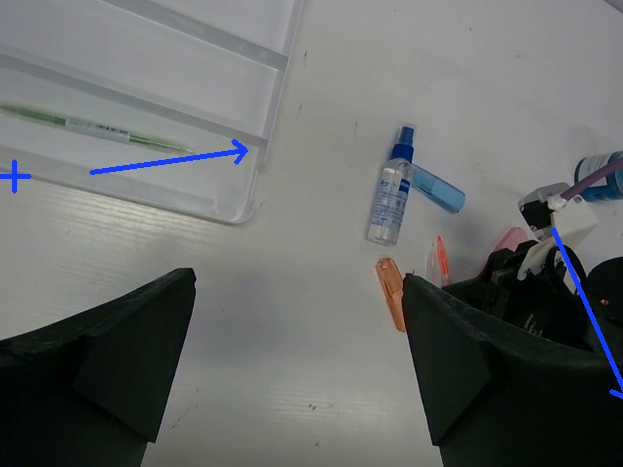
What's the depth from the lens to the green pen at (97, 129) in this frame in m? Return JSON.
{"estimate_m": 0.318}
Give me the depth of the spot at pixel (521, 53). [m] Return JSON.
{"estimate_m": 0.493}
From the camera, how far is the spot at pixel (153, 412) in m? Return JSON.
{"estimate_m": 0.113}
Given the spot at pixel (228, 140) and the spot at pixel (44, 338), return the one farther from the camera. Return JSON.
{"estimate": "spot at pixel (228, 140)"}
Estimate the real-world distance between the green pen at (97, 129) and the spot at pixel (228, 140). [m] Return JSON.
{"estimate_m": 0.110}
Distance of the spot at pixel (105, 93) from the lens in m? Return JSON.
{"estimate_m": 0.319}
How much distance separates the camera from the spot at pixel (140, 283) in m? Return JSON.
{"estimate_m": 0.333}
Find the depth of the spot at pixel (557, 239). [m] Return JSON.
{"estimate_m": 0.311}
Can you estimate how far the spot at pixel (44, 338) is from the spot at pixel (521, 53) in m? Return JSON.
{"estimate_m": 0.590}
